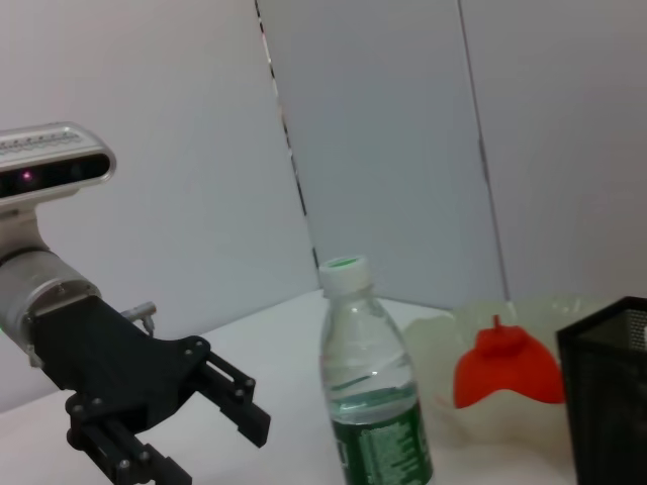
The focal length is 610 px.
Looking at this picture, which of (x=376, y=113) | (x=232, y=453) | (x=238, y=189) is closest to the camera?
(x=232, y=453)

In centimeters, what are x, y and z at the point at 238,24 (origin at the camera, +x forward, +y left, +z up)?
(93.5, 14.0, 33.3)

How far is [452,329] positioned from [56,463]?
41.8cm

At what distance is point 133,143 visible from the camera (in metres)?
0.871

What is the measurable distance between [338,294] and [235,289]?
619 millimetres

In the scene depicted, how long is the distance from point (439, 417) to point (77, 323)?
0.997 feet

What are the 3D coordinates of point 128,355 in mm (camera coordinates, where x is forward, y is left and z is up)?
(371, 121, -67)

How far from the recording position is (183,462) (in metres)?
0.564

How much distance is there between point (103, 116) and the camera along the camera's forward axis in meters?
0.848

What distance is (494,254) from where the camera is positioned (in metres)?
0.700

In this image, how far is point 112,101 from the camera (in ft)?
2.793

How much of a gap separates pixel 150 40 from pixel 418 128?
0.410 meters

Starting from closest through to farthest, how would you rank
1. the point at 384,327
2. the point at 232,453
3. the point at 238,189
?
the point at 384,327, the point at 232,453, the point at 238,189

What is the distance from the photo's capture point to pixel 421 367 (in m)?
0.562

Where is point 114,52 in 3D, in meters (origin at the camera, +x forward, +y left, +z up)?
(0.847, 0.296, 0.264)

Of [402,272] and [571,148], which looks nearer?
[571,148]

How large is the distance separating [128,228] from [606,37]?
0.650 meters

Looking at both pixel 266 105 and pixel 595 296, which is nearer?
pixel 595 296

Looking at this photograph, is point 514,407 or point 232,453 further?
point 232,453

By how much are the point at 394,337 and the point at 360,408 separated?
4.9 centimetres

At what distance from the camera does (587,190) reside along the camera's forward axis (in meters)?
0.578

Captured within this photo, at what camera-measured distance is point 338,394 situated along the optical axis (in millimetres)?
389

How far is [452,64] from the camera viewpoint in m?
0.667
